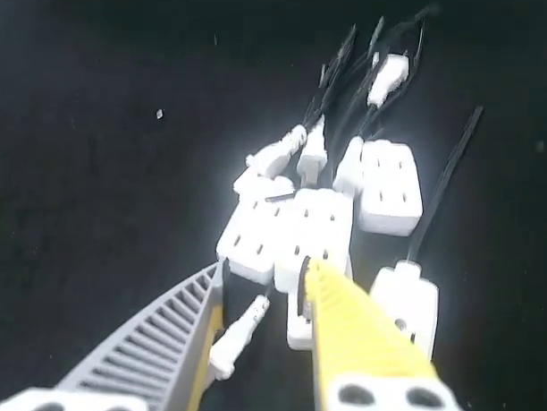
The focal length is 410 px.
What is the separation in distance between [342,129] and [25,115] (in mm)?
220

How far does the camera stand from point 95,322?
205mm

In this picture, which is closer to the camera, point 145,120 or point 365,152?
point 365,152

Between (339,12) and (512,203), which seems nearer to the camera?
(512,203)

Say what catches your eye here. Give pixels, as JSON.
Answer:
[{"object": "loose plug", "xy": [239, 332]}]

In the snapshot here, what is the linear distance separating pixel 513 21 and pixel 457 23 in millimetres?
46

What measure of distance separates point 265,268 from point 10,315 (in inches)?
5.47

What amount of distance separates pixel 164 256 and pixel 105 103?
13.2 cm

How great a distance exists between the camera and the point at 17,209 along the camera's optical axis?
0.788ft

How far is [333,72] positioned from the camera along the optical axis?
0.973 ft

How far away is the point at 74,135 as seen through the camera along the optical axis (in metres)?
0.270

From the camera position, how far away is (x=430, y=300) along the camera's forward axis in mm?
188

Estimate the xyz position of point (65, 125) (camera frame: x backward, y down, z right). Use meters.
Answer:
(-0.275, -0.054, -0.142)

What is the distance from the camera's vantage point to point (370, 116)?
0.270 m

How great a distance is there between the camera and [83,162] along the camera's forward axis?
0.258 meters

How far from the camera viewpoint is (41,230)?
23.3cm

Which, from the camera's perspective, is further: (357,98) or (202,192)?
(357,98)

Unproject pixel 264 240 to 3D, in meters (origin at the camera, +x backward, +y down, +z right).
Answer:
(-0.183, 0.016, -0.004)
